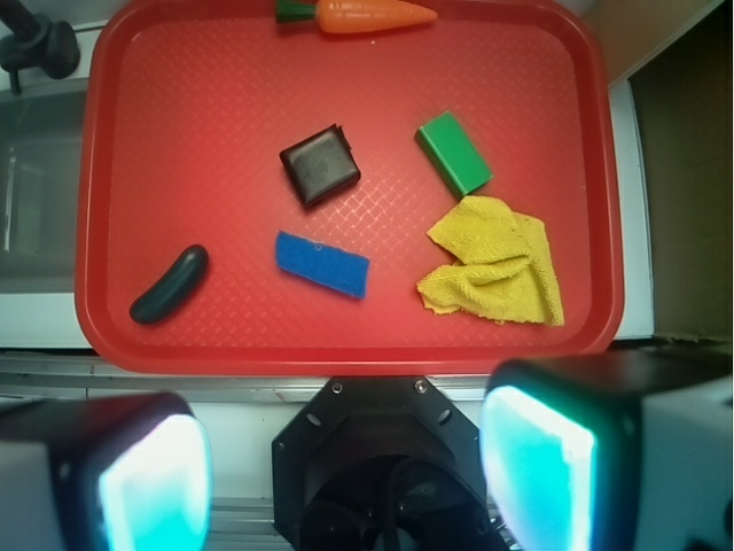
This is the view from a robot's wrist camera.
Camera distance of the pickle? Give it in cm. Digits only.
25.7
